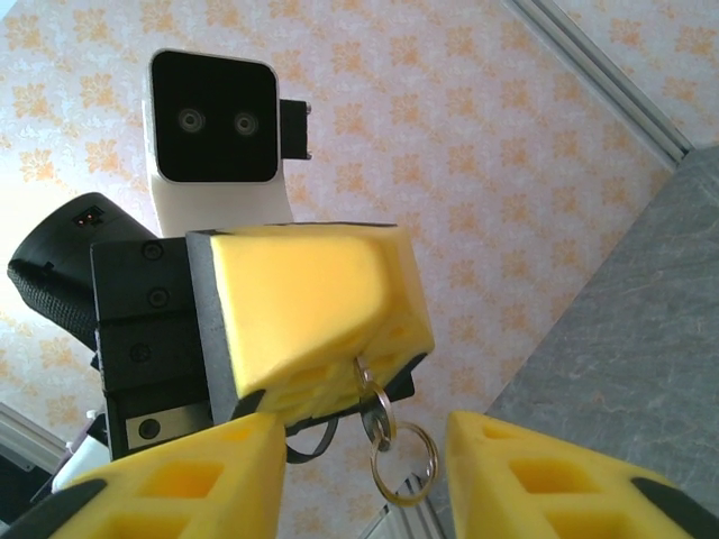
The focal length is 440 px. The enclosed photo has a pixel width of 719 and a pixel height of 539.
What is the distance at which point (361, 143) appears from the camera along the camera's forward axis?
2.305ft

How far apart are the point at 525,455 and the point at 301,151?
139 millimetres

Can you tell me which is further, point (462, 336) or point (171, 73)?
point (462, 336)

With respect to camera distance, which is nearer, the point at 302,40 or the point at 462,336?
the point at 302,40

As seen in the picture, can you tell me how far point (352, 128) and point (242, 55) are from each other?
0.655ft

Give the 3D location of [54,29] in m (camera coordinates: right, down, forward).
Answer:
(-0.449, -0.342, 0.631)

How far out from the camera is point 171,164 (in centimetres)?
14.6

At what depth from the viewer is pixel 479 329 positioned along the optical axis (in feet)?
2.477

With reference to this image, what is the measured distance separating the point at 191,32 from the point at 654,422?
0.792 m

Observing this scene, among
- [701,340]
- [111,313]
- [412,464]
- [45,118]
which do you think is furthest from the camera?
[412,464]

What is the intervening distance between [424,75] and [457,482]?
718mm

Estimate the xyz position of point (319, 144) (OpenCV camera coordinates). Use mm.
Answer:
(-70, -192, 694)

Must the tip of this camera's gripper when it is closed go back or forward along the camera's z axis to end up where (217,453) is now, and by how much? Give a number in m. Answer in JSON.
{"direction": "back", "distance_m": 0.021}

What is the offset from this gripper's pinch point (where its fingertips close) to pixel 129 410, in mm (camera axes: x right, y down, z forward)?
(-70, 8, 37)

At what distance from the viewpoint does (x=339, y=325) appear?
0.080 m

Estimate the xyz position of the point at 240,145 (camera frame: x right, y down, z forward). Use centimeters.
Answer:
(-4.4, -4.3, 15.5)

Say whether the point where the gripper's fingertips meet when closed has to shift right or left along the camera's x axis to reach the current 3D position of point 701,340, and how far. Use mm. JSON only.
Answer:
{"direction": "right", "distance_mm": 368}

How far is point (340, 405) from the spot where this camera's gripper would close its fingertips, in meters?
0.027

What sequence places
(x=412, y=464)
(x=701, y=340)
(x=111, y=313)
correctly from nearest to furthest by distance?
(x=111, y=313)
(x=701, y=340)
(x=412, y=464)

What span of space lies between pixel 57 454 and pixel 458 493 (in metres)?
0.823

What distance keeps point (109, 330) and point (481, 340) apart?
0.697 m

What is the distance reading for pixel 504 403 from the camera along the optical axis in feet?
2.236

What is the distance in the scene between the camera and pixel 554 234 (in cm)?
75.9

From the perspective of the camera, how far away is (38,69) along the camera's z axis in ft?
2.069

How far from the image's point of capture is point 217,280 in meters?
0.094

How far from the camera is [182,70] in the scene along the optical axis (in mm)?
143

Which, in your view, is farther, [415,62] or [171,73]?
[415,62]
